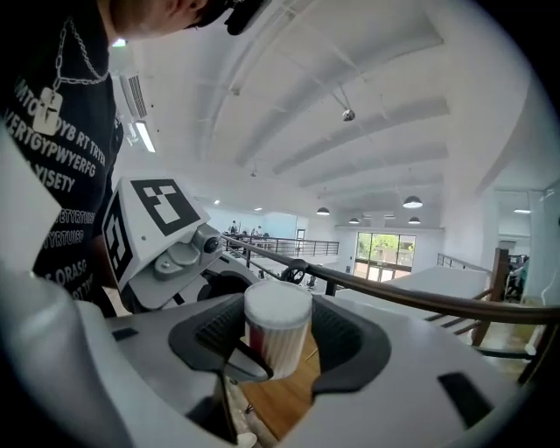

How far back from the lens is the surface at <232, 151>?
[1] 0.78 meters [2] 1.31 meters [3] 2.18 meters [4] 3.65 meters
4

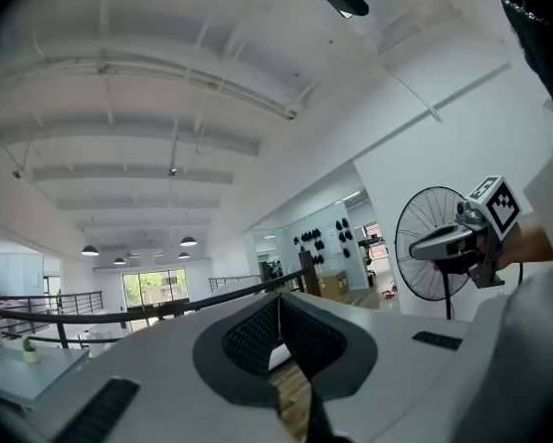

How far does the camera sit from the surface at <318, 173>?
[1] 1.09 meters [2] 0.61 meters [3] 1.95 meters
3

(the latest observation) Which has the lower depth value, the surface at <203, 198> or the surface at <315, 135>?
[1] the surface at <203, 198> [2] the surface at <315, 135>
2

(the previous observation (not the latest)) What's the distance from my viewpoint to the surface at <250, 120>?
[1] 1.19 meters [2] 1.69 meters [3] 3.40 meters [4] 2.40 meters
4

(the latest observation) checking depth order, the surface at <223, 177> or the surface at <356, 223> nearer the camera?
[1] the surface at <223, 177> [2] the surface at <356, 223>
1

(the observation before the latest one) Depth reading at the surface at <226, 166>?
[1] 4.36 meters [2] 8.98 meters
1

